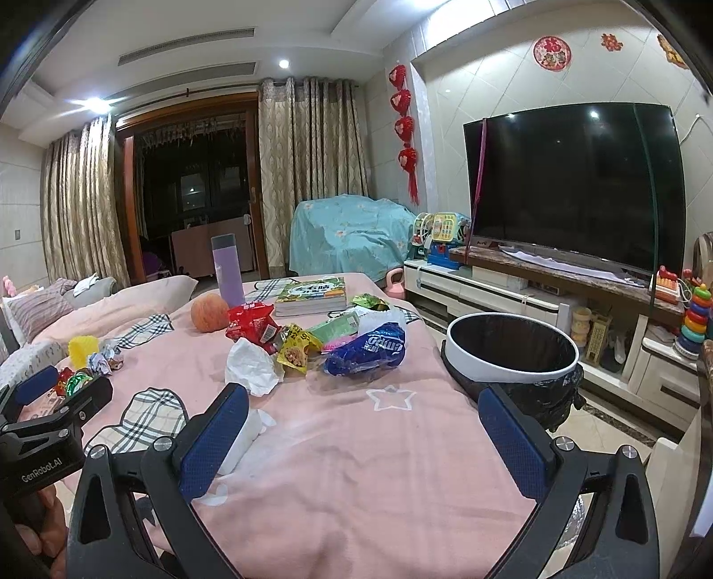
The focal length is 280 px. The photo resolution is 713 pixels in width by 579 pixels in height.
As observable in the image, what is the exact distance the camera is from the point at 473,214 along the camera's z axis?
129.8cm

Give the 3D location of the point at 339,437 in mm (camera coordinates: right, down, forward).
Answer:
(-23, 132, 253)

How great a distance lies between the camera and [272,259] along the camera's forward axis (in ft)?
8.312

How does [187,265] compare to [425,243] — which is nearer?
[425,243]

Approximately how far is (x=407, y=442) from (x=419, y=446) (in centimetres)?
1.3

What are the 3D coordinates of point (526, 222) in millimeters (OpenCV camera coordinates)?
(826, -416, 1149)

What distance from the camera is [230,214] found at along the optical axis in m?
3.409

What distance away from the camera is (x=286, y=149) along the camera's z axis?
225.7cm

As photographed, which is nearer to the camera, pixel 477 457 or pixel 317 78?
pixel 477 457

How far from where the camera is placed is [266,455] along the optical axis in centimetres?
22.9

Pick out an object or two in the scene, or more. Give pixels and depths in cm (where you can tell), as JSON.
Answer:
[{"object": "blue bag", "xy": [366, 352], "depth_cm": 33.2}, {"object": "black liner", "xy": [513, 348], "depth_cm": 42.5}, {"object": "TV stand", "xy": [557, 290]}]

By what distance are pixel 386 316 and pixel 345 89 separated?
2993 mm

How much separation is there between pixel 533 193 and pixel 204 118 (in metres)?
3.216

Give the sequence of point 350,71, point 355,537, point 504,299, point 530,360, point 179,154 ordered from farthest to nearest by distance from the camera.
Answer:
1. point 179,154
2. point 350,71
3. point 504,299
4. point 530,360
5. point 355,537

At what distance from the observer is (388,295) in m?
1.963

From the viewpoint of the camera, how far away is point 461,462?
8.04 inches

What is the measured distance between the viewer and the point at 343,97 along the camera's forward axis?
90.42 inches

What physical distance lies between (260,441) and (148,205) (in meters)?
4.149
